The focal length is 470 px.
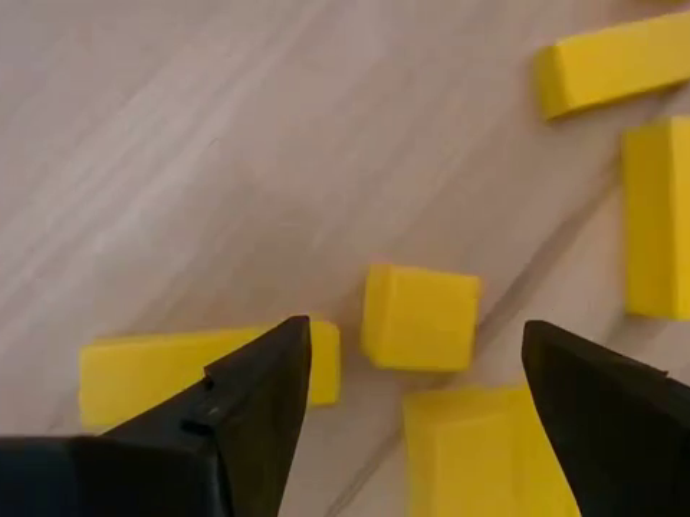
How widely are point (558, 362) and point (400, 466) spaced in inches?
4.02

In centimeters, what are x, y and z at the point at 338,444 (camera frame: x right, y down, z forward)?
(-0.2, 6.6, 16.4)

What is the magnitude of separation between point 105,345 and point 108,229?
0.04 meters

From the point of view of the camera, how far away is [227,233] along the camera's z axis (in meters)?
0.15

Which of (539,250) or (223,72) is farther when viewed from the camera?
(539,250)

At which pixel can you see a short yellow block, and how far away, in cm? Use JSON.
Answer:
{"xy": [420, 316], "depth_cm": 13.7}

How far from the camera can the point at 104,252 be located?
0.14m

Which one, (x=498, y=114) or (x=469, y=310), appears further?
(x=498, y=114)

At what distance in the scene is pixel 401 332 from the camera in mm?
136

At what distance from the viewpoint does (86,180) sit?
0.14m

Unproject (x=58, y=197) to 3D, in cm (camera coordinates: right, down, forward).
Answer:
(-8.4, -1.8, 14.1)

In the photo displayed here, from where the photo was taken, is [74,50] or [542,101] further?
[542,101]

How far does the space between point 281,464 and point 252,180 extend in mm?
94

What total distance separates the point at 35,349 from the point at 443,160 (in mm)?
144

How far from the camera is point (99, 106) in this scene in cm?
14.2

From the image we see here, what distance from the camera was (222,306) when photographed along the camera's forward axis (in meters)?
0.15

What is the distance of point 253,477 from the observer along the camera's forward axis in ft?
0.24

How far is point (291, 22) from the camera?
0.15 metres
